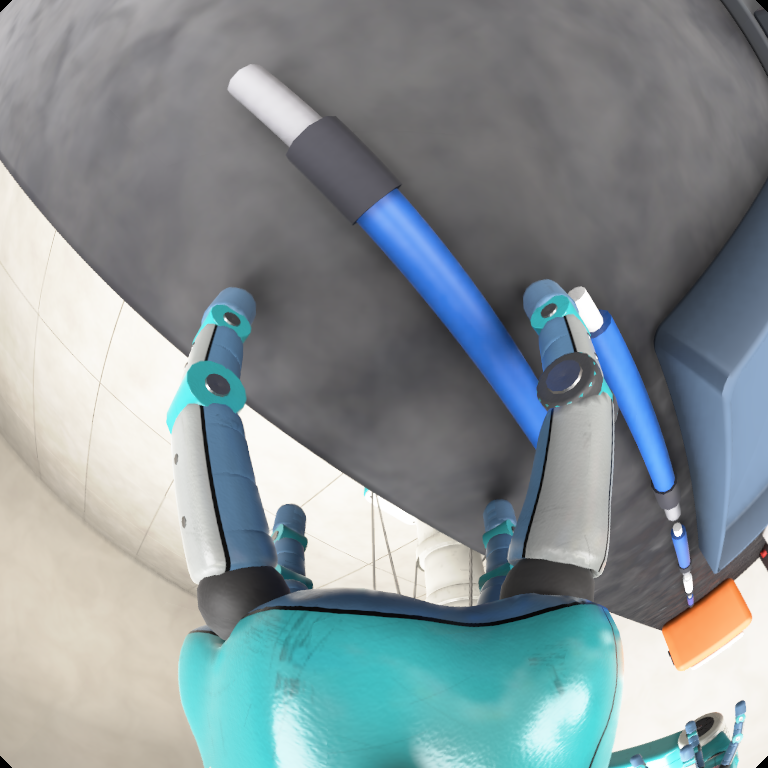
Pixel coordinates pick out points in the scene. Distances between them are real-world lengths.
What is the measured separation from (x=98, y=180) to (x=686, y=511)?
1.490 feet

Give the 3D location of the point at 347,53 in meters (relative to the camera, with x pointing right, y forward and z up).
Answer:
(-0.012, 0.066, 0.109)

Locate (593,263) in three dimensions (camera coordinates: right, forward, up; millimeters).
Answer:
(79, 98, 46)

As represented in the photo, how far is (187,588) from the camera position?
6.595 ft

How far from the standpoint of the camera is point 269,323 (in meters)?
0.112

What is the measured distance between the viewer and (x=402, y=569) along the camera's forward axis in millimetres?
1613

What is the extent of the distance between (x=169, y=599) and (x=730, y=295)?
3.227 meters

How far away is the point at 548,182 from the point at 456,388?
86 millimetres

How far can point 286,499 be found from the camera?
52.56 inches

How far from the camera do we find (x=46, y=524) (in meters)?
1.368

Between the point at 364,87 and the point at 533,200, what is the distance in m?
0.068

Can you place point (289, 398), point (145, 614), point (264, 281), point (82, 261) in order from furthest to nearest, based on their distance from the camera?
point (145, 614) → point (82, 261) → point (289, 398) → point (264, 281)

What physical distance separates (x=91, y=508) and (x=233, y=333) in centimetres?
279.0

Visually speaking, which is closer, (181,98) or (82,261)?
(181,98)

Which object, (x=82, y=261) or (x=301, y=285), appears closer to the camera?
(x=301, y=285)

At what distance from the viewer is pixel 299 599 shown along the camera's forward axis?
2.9cm

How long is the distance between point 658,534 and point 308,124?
0.364 meters

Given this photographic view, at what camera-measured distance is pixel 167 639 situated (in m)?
1.578

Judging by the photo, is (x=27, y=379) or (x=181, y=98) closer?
(x=181, y=98)

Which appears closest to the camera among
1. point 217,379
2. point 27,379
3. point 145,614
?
point 217,379

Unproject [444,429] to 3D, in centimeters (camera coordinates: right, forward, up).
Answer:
(2.6, 13.4, -1.9)

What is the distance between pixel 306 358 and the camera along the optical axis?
0.390 feet

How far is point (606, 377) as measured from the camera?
0.358ft
